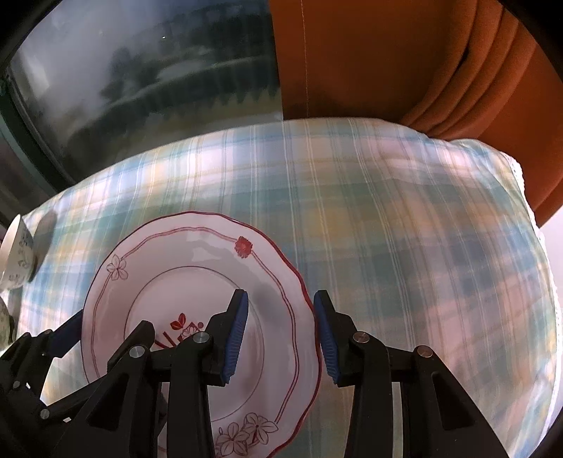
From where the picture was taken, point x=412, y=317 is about 13 centimeters away.
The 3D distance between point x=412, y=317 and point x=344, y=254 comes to 7 centimeters.
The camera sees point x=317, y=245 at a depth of 16 centimeters.
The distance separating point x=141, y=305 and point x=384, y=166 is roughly 25 centimeters.
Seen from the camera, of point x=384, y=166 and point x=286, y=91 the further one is point x=286, y=91.
